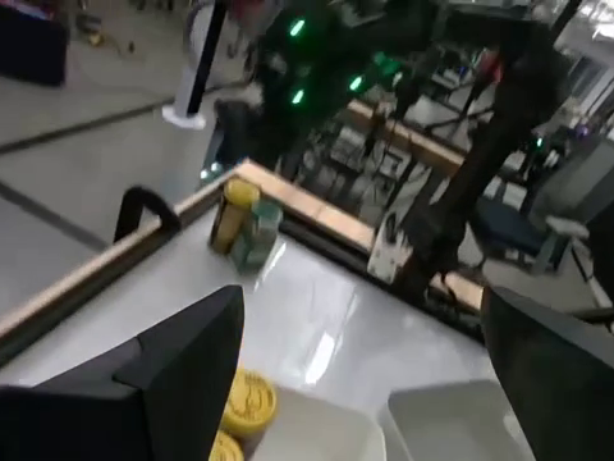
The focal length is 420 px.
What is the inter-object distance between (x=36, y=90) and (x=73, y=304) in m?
2.575

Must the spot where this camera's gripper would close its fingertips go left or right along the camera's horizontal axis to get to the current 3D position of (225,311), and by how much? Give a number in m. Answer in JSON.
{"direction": "left", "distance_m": 0.033}

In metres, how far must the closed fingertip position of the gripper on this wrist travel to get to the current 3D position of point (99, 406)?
0.071

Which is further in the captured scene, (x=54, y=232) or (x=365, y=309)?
(x=54, y=232)

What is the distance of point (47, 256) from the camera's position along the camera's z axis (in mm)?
1566

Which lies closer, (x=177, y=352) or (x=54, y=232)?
(x=177, y=352)

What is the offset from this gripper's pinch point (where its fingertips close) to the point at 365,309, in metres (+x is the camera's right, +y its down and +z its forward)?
(0.077, 0.105, 0.547)

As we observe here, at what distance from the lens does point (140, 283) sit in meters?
0.527

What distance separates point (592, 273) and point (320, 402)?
3.917 metres

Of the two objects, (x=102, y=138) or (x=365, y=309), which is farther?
(x=102, y=138)

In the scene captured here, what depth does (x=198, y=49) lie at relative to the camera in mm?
2648

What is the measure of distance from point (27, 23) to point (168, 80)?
1.098 metres

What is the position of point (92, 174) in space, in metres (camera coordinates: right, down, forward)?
(-1.036, -0.269, 2.058)

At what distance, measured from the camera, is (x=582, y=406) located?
0.068 meters

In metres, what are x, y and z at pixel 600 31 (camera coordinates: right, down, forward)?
(2.979, -2.020, 4.024)

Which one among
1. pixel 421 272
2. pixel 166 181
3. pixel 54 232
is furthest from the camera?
pixel 166 181

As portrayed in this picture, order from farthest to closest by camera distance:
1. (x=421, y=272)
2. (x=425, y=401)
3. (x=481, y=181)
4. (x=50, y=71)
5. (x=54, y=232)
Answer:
(x=50, y=71)
(x=54, y=232)
(x=421, y=272)
(x=481, y=181)
(x=425, y=401)

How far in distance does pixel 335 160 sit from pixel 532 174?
130.7 cm

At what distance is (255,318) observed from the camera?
555 mm

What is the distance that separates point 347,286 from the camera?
68.7 cm

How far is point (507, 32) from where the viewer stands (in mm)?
439

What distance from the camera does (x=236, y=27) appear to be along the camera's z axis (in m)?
5.117

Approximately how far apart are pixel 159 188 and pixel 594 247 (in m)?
3.617

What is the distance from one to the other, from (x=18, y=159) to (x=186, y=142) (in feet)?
3.061

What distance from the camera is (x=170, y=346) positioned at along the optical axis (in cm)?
7.1

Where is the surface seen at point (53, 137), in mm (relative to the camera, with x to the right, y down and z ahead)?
(-1293, -473, 2173)

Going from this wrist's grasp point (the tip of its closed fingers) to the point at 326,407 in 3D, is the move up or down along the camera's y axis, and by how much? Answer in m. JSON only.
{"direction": "down", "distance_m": 0.151}
